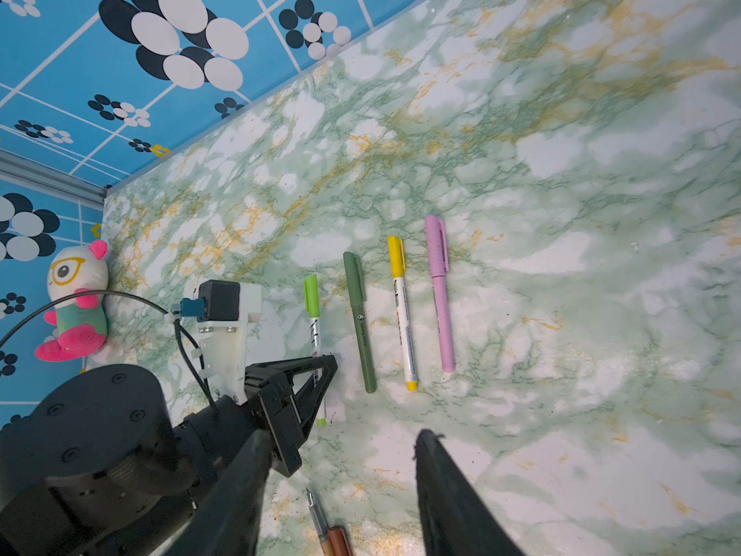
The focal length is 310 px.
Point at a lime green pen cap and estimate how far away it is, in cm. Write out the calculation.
Pixel: (310, 284)
Edges: (309, 275), (313, 317)
Size in the image = sqrt((313 - 309)^2 + (317 - 275)^2) = 42 px
Physical size: about 4.4 cm
Depth = focal length * physical size / size in the image = 310 * 4.4 / 42 = 32.5 cm
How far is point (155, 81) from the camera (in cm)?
47.6
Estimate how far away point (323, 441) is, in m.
0.32
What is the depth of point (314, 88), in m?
0.42
